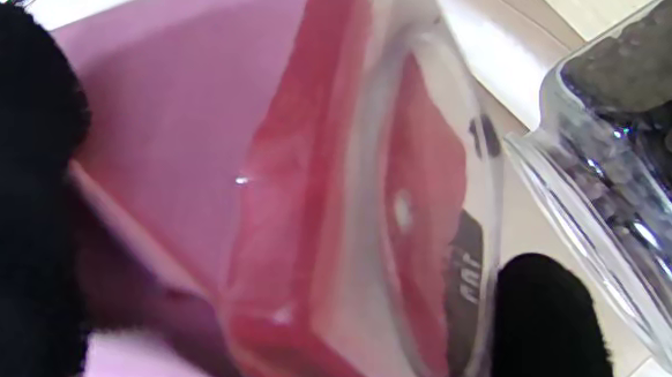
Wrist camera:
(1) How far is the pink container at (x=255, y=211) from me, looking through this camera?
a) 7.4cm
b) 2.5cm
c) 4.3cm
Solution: a) 7.4cm
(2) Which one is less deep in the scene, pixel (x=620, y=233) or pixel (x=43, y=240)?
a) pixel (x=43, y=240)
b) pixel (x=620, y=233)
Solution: a) pixel (x=43, y=240)
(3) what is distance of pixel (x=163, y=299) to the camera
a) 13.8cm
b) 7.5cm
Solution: b) 7.5cm
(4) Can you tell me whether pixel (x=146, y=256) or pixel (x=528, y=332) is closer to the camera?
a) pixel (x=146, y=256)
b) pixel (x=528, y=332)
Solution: a) pixel (x=146, y=256)
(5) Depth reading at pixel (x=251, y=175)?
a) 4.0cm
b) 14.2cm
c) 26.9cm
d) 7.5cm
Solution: d) 7.5cm
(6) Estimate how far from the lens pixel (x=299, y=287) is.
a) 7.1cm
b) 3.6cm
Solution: a) 7.1cm
